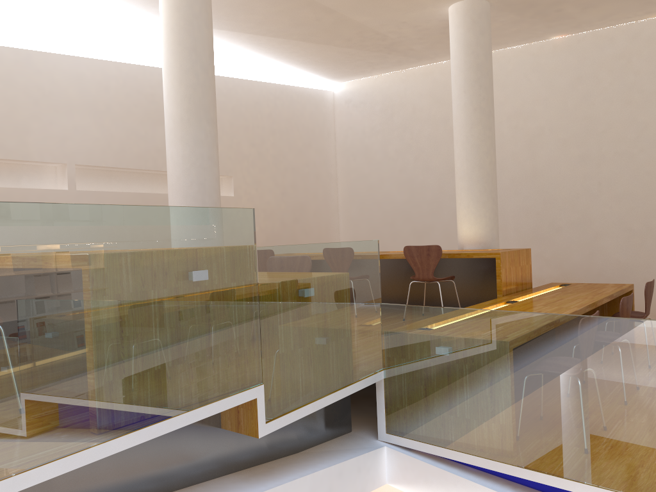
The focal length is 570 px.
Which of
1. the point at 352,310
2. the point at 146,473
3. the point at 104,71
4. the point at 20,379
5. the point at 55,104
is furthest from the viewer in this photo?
the point at 104,71

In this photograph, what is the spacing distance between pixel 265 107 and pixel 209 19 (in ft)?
10.4

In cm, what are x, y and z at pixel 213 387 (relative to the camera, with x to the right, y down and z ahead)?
(-45, 56, 223)

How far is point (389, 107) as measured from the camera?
8462mm

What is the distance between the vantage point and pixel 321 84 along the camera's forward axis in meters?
9.06

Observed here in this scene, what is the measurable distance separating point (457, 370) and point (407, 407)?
16.5 inches

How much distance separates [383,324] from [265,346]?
1038 mm

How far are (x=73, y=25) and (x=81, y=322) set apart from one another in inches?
203

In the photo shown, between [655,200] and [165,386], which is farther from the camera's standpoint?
[655,200]

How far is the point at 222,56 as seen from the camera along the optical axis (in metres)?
7.44

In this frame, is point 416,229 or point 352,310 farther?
point 416,229

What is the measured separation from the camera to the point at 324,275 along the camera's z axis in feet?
9.47

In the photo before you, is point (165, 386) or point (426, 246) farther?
point (426, 246)

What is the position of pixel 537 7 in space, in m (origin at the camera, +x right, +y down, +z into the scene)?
(2.23, -2.54, 6.04)

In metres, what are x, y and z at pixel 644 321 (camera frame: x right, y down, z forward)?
(1.34, 0.32, 2.40)

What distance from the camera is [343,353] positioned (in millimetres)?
3011

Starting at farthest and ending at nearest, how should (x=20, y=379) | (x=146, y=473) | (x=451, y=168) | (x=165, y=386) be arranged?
1. (x=451, y=168)
2. (x=146, y=473)
3. (x=165, y=386)
4. (x=20, y=379)

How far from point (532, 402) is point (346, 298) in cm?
106

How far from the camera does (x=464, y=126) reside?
231 inches

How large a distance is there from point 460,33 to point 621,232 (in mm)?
2967

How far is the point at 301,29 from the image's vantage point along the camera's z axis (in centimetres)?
657

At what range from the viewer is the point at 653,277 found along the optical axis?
21.0 feet

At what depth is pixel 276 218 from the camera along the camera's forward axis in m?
7.99
